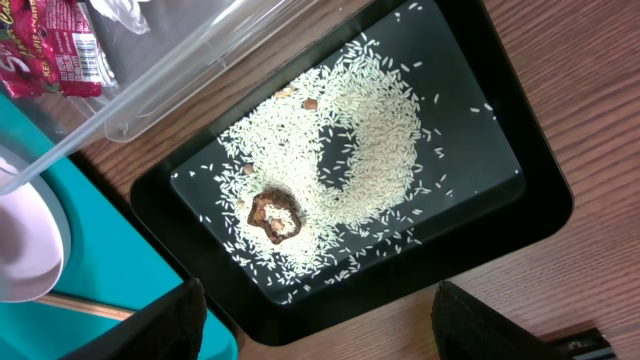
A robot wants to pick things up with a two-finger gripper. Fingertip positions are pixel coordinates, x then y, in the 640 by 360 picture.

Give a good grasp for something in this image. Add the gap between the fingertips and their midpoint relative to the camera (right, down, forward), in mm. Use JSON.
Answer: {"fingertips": [[250, 188], [308, 227]], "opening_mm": 58, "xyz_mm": [-31, 25, 268]}

